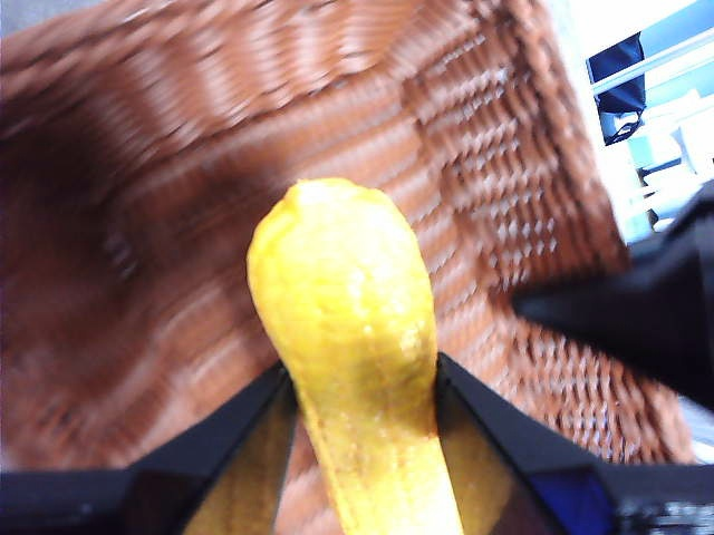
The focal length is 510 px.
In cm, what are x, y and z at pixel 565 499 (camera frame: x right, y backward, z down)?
(3.6, -9.1, 4.1)

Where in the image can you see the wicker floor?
(146, 223)

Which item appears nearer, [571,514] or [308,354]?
[571,514]

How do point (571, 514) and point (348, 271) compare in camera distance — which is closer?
point (571, 514)

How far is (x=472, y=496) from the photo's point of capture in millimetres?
135

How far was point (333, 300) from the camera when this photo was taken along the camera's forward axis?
0.14m

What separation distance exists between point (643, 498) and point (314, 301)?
0.280 ft

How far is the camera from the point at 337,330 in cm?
13.9

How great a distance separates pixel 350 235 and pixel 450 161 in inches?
3.77

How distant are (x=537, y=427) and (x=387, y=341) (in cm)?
4.4

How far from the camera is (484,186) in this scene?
8.46 inches

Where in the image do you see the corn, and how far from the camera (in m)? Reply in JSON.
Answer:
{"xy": [351, 336], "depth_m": 0.140}

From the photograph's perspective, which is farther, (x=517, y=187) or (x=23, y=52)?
(x=517, y=187)

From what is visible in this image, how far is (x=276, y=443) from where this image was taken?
143 mm

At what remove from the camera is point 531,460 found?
107 millimetres

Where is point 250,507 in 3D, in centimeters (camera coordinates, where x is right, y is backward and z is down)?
(-2.8, -12.5, 5.9)

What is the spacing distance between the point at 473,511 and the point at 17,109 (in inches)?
6.67

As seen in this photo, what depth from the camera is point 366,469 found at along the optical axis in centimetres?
15.9

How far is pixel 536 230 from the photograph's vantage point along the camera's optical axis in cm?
21.4
